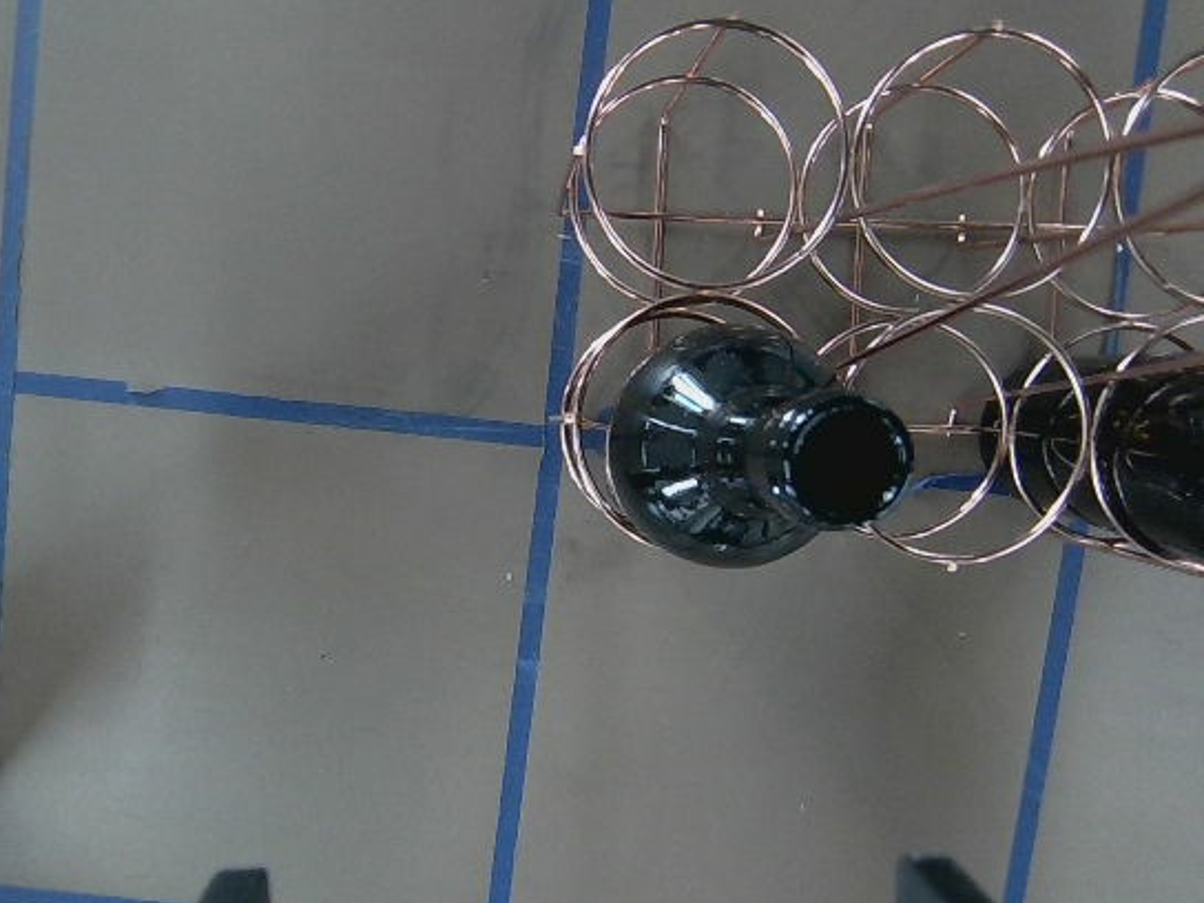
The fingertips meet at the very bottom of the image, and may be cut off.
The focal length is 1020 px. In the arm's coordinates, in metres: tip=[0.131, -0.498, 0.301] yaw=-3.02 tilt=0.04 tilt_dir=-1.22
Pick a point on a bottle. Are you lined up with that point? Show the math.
Bottle: pixel (744, 452)
Going straight down, the gripper lands at: (537, 603)
Offset right in the image ≈ 0.045 m
Offset up in the image ≈ 0.067 m
Image right, in the arm's axes = (cos(yaw), sin(yaw)) = (cos(-3.02), sin(-3.02)) = (-0.993, -0.121)
Image up, in the arm's axes = (-sin(yaw), cos(yaw)) = (0.121, -0.993)
Move = offset right * image right + offset up * image up = 0.045 * (-0.993, -0.121) + 0.067 * (0.121, -0.993) = (-0.037, -0.072) m
New position = tip + move = (0.131, -0.498) + (-0.037, -0.072) = (0.094, -0.570) m
Length of the move = sqrt((-0.037)^2 + (-0.072)^2) = 0.081 m
Lined up (within 0.02 m)? 0.081 >= 0.02, so no
